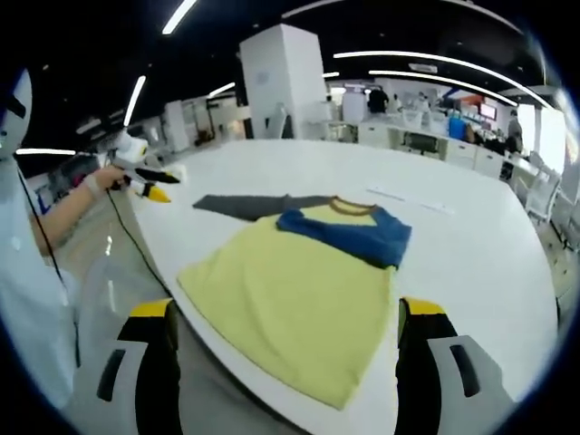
| the white pillar located at (288, 77) depth | 91.4 inches |
| point (217, 321) depth | 10.2 inches |
| point (358, 230) depth | 15.1 inches |
